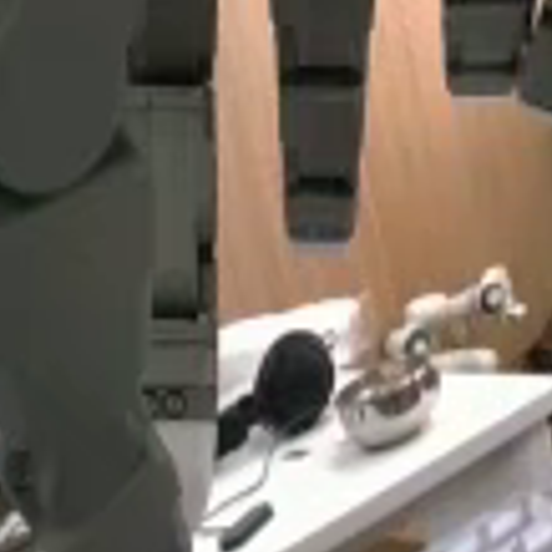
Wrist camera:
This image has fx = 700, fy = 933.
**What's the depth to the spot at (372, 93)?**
Estimated at 290.4 centimeters.

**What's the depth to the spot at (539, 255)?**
Estimated at 313.0 centimeters.

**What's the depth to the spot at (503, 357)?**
Estimated at 300.5 centimeters.

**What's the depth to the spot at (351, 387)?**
Estimated at 77.8 centimeters.

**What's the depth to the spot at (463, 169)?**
Estimated at 303.0 centimeters.

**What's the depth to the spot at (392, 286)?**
Estimated at 278.9 centimeters.

